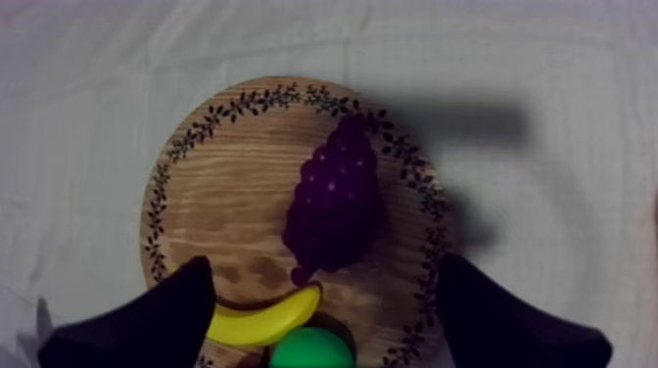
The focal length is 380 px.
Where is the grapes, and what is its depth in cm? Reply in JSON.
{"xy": [333, 201], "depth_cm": 25.7}
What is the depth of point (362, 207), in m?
0.261
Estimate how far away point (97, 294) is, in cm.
38.6
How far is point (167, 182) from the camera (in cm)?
34.8
